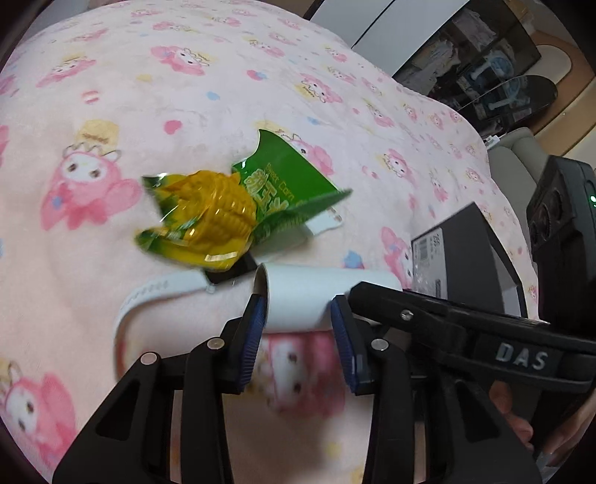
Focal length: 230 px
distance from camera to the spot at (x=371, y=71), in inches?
Roughly 23.4in

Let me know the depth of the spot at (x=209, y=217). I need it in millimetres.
Roughly 122mm

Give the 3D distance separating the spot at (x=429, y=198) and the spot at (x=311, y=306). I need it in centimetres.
Roughly 36.0cm

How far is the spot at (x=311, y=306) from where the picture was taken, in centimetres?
Roughly 12.0cm

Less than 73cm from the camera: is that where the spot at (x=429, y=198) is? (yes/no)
Yes

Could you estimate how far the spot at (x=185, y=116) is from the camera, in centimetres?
Roughly 16.9cm

